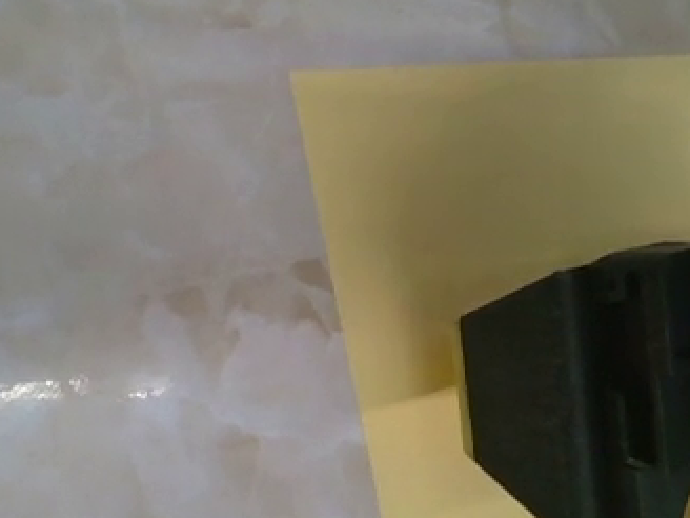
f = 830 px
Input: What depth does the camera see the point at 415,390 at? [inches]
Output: 9 in
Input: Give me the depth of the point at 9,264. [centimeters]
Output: 17 cm
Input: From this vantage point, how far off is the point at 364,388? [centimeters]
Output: 22 cm
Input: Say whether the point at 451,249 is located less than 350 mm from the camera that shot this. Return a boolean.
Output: true
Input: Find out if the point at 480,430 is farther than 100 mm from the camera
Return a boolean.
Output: true
